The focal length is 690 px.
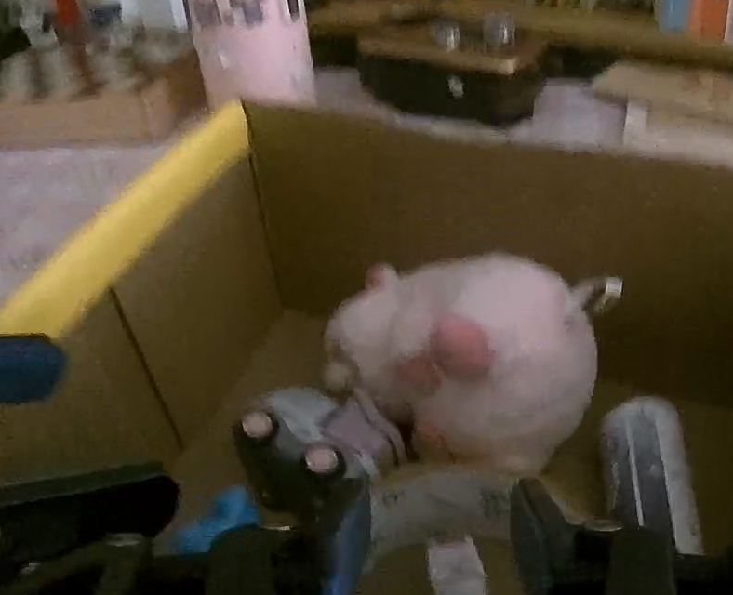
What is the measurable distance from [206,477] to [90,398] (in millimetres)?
70

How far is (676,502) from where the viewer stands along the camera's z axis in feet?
0.684

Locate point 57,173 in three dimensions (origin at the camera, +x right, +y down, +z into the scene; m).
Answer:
(-0.250, -0.101, 0.517)

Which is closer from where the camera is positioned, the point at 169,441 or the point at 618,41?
the point at 169,441

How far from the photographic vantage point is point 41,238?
1.465 feet

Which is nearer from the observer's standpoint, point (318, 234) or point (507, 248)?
point (507, 248)

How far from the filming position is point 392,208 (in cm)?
28.0

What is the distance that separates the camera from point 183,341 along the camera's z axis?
0.280m

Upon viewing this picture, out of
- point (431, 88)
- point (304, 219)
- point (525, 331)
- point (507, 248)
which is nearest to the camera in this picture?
point (525, 331)

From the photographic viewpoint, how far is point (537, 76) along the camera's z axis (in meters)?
0.473

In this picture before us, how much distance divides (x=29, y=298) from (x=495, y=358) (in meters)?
0.149

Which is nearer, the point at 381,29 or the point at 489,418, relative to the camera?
the point at 489,418

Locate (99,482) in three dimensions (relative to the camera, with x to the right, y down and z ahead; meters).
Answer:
(-0.058, 0.038, 0.137)

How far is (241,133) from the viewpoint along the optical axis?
28.4 centimetres

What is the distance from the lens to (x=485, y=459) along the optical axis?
23.9cm

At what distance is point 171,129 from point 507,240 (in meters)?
0.367

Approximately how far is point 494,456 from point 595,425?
6.0cm

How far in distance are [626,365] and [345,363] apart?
11.9 centimetres

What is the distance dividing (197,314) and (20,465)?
0.347 ft

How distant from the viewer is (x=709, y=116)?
462 millimetres

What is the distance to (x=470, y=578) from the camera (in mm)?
172

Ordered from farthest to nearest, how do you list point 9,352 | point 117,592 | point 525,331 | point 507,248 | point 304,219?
point 304,219, point 507,248, point 525,331, point 9,352, point 117,592

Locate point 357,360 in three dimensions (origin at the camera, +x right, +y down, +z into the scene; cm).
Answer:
(-0.3, 2.4, 26.4)
